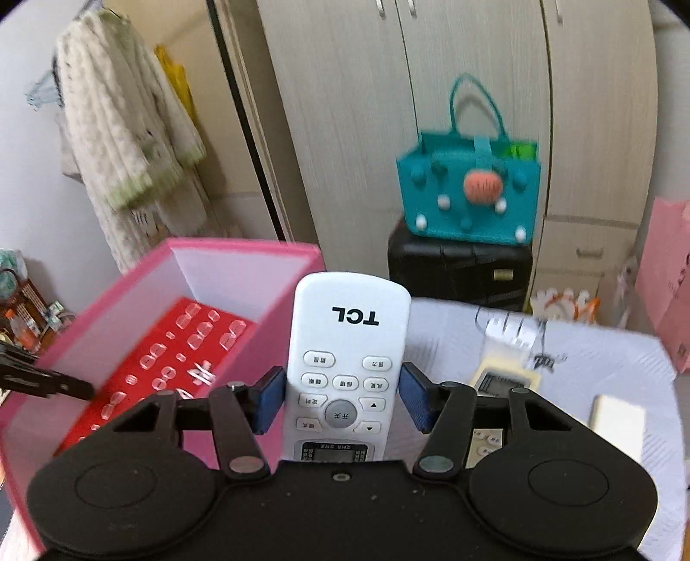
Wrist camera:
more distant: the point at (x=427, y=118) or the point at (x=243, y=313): the point at (x=427, y=118)
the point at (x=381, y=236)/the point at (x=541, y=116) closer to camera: the point at (x=541, y=116)
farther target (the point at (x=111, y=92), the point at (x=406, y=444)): the point at (x=111, y=92)
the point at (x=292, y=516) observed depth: 4.4 centimeters
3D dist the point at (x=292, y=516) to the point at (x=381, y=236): 96.3 centimeters
